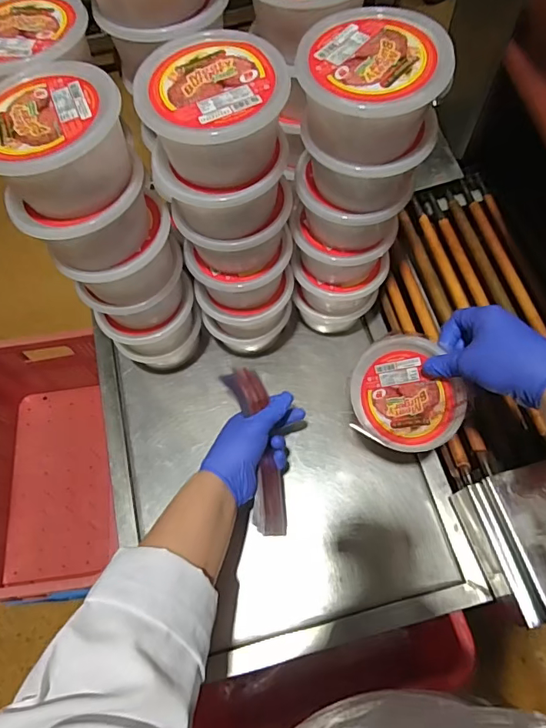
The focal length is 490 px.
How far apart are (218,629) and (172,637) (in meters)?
0.22

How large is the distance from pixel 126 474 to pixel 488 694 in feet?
3.56

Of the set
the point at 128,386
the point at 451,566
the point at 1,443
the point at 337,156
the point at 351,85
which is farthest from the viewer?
the point at 1,443

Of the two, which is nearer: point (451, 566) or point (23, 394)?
point (451, 566)

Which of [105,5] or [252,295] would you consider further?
[252,295]

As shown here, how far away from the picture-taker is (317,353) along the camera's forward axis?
687mm

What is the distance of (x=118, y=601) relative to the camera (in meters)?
0.36

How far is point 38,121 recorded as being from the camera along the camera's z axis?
0.36 metres

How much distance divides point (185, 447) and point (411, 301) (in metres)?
0.35

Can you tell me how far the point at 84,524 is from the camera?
1.15 m

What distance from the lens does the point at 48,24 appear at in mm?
418

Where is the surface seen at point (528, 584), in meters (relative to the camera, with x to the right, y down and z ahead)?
(0.251, 0.216, 0.478)

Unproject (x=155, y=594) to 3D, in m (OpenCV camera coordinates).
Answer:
(-0.090, 0.176, 0.372)

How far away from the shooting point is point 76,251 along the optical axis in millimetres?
423

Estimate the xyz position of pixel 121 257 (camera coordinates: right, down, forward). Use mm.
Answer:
(-140, -98, 450)

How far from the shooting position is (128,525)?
596mm

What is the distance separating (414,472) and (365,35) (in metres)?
0.47

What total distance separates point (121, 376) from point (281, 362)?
0.23m

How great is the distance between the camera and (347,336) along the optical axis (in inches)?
27.39

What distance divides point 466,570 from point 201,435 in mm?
361

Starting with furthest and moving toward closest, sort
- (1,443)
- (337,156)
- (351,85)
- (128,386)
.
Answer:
(1,443)
(128,386)
(337,156)
(351,85)

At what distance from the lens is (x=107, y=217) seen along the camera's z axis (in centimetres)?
40.6
